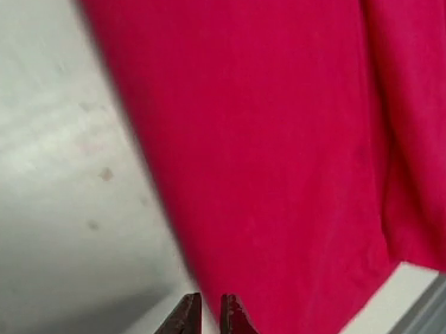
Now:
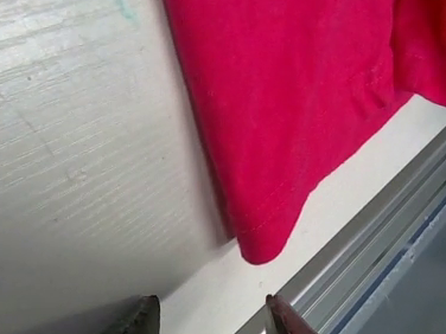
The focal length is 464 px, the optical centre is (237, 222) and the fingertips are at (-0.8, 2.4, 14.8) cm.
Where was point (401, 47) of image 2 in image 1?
[389, 233]
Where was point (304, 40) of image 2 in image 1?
[302, 264]
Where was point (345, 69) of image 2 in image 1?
[341, 263]
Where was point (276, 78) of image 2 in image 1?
[283, 296]
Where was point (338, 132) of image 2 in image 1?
[341, 308]
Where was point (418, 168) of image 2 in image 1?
[432, 296]
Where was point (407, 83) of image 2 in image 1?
[399, 256]
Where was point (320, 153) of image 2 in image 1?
[326, 328]
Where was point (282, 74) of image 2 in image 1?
[287, 291]
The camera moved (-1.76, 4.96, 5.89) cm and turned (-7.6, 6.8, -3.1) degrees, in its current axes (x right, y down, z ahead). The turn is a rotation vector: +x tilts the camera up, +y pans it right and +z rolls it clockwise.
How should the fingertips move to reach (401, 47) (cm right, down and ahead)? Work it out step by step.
Match in image 1: (389, 233)
Lens distortion: small
Without the rotation = (389, 233) rotated by (7.6, -6.8, 3.1) degrees = (331, 178)
Parallax in y = 178 - 47 = 131 px
Pixels from centre = 178 - 222 = -44 px
Depth = (focal length · move down - pixels from centre · move ahead) / parallax = (464 · 4.96 - (-44) · 5.89) / 131 = (2301.44 - (-259.16)) / 131 = 2560.6 / 131 = 19.5 cm
Right of the camera = (x - centre x) · depth / focal length = (401 - 237) · 19.5 / 464 = 6.9 cm
Down from the camera = (y - centre y) · depth / focal length = (47 - 222) · 19.5 / 464 = -7.4 cm
From the fingertips = (right, down, depth) - fingertips = (6.9, -7.4, 19.5) - (-0.8, 2.4, 14.8) = (7.7, -9.8, 4.7) cm
Between the fingers? no
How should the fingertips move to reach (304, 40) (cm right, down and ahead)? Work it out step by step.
Match in image 1: (302, 264)
Lens distortion: small
Without the rotation = (302, 264) rotated by (7.6, -6.8, 3.1) degrees = (246, 204)
Parallax in y = 204 - 40 = 164 px
Pixels from centre = 204 - 222 = -18 px
Depth = (focal length · move down - pixels from centre · move ahead) / parallax = (464 · 4.96 - (-18) · 5.89) / 164 = (2301.44 - (-106.02)) / 164 = 2407.46 / 164 = 14.7 cm
Right of the camera = (x - centre x) · depth / focal length = (304 - 237) · 14.7 / 464 = 2.1 cm
Down from the camera = (y - centre y) · depth / focal length = (40 - 222) · 14.7 / 464 = -5.8 cm
From the fingertips = (right, down, depth) - fingertips = (2.1, -5.8, 14.7) - (-0.8, 2.4, 14.8) = (2.9, -8.2, -0.1) cm
Between the fingers? no
